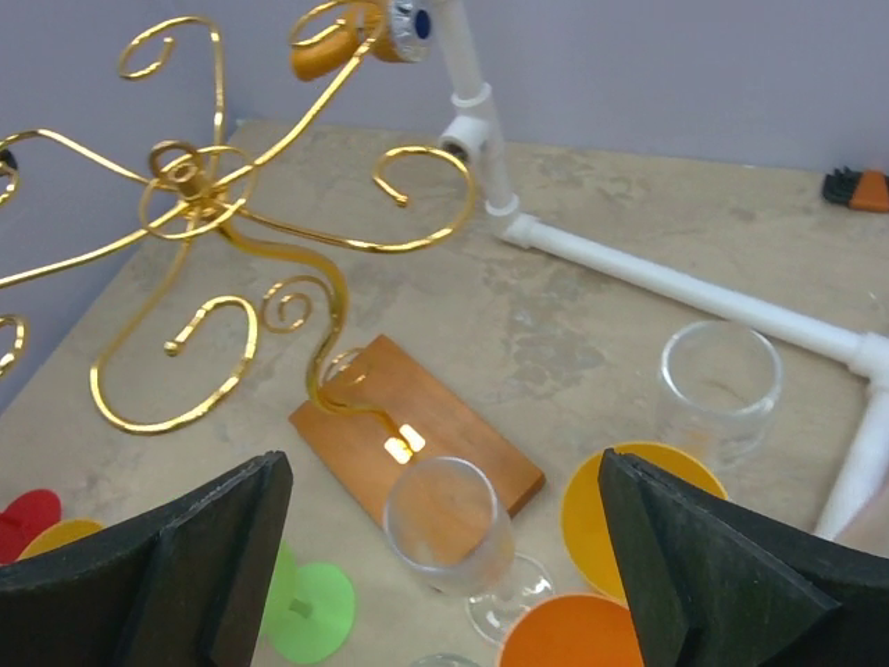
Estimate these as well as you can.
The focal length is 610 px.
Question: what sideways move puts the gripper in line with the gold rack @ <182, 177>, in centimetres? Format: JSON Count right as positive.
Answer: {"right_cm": -11.5}

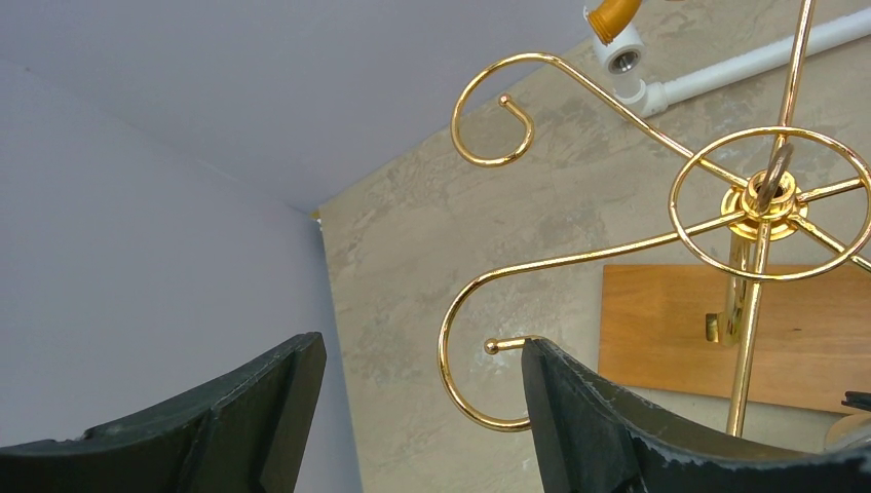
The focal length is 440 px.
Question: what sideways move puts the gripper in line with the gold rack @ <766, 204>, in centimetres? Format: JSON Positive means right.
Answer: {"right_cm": 11.5}

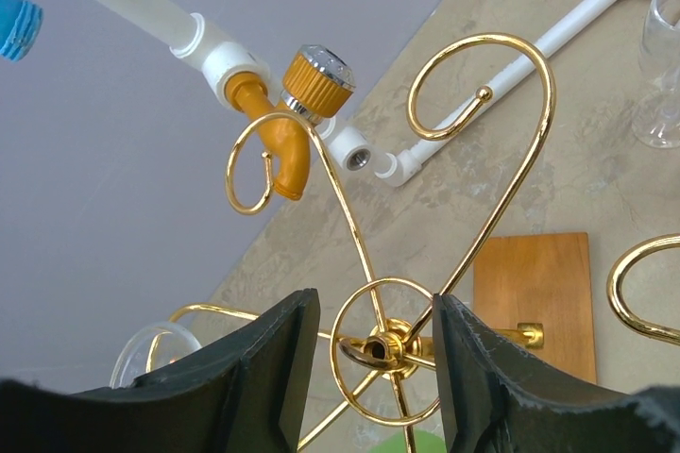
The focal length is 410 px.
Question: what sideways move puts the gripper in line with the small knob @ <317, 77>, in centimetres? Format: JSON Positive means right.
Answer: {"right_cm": -3.5}

